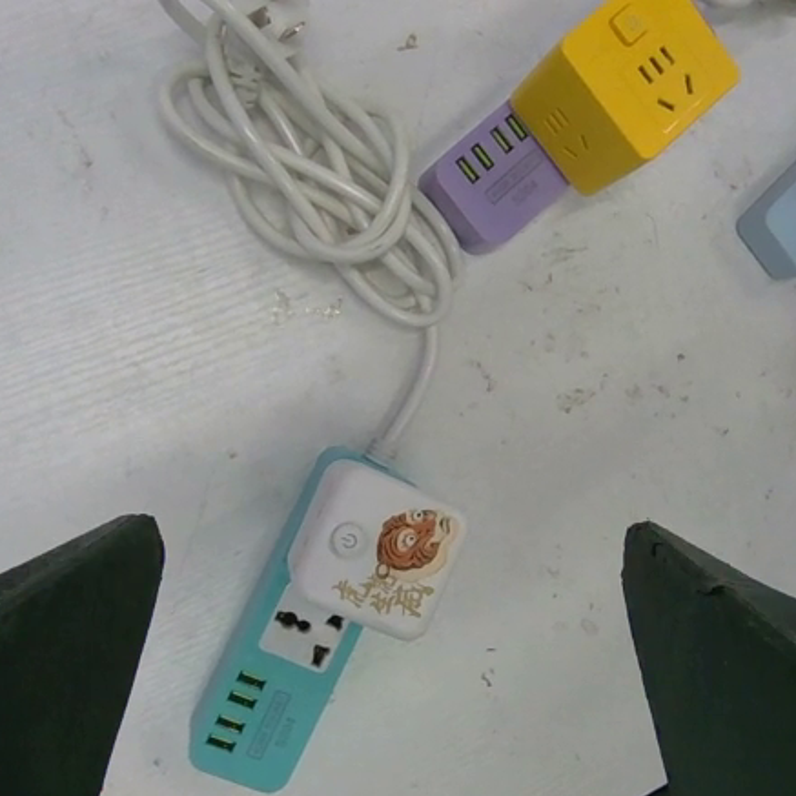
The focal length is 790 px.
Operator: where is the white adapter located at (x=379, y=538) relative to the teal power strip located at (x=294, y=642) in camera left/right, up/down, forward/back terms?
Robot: 42 millimeters to the right, 54 millimeters up, 57 millimeters back
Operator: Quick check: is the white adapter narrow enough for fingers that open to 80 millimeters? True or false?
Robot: True
